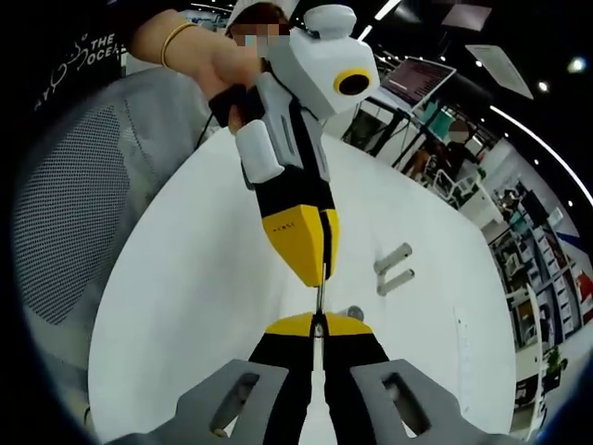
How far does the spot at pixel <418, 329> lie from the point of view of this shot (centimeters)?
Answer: 24.5 cm
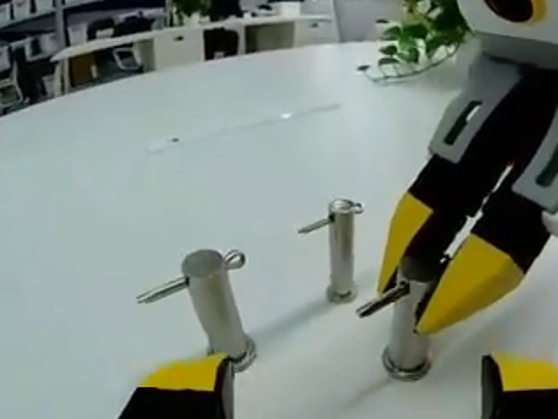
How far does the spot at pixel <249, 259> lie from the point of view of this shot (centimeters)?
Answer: 25.9 cm
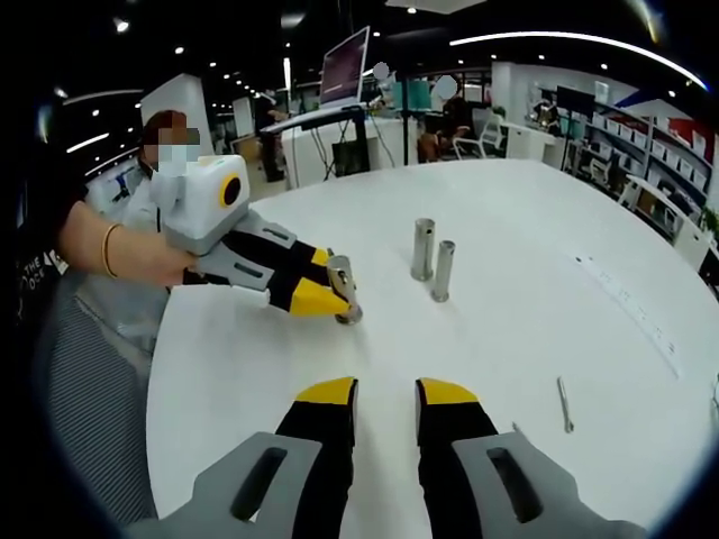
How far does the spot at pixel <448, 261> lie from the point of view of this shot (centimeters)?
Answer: 19.6 cm
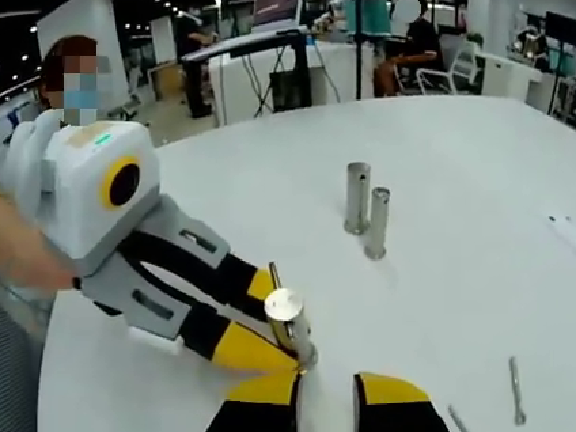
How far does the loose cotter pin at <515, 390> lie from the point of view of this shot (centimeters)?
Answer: 11.8 cm
